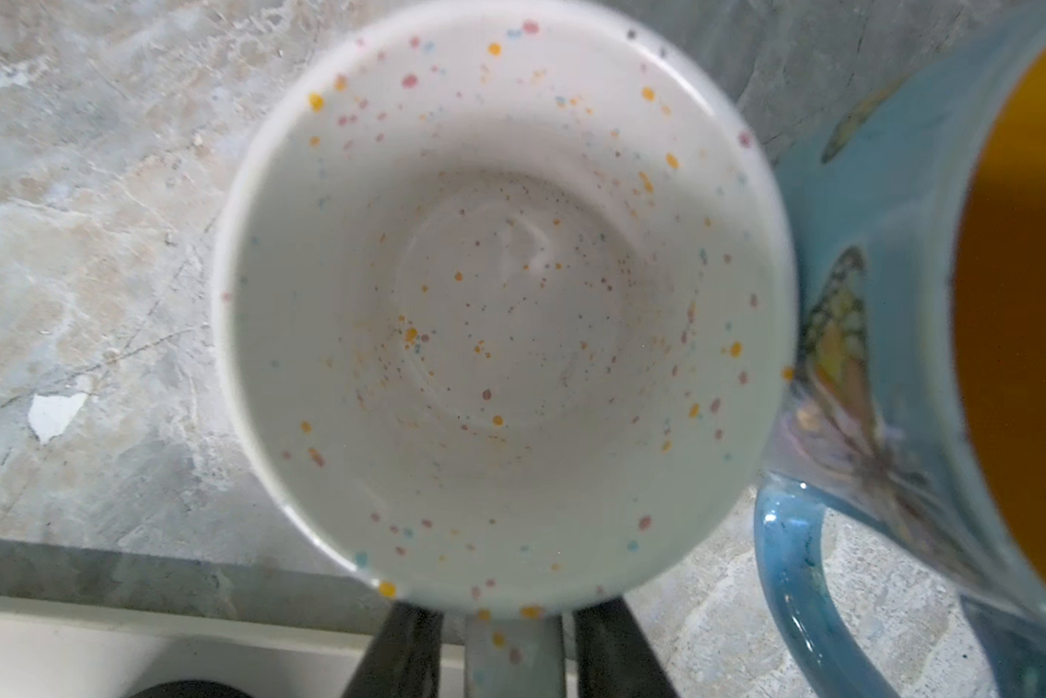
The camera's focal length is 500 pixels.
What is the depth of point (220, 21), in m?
0.170
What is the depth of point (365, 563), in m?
0.075
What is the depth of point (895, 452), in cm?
6.3
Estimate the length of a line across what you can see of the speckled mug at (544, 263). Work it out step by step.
Actual span ~ 8.6 cm
Edges: (295, 521), (715, 87)
Apparent span = sqrt((715 - 295)**2 + (521 - 87)**2) = 604 px
